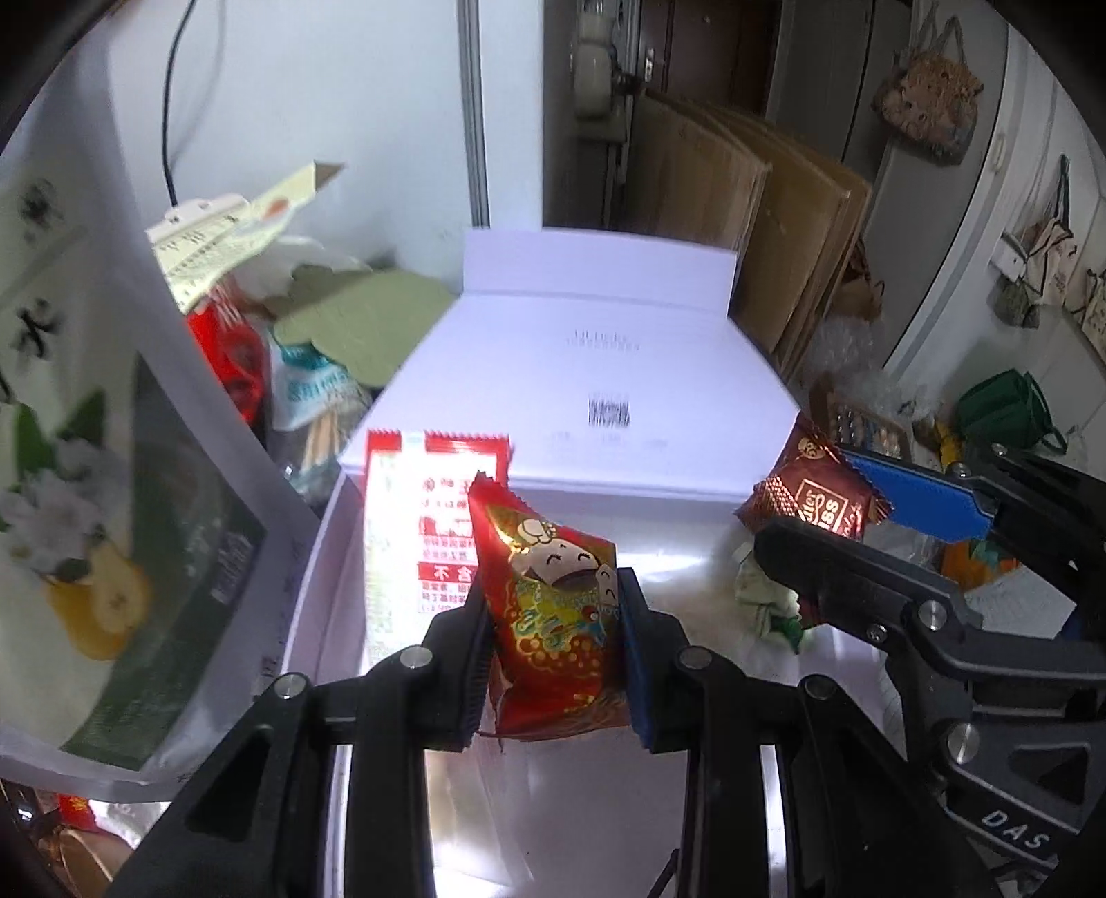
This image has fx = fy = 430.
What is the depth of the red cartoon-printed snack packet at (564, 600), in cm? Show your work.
Actual size ≈ 3.0 cm
Endpoints: (490, 610), (618, 594)
Size in the image = √((618 − 490)² + (610 − 594)²) = 129 px
Depth = focal length × actual size / size in the image = 430 × 3.0 / 129 = 10.0 cm
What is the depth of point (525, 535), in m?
0.097
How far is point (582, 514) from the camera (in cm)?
17.1
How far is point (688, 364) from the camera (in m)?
0.236
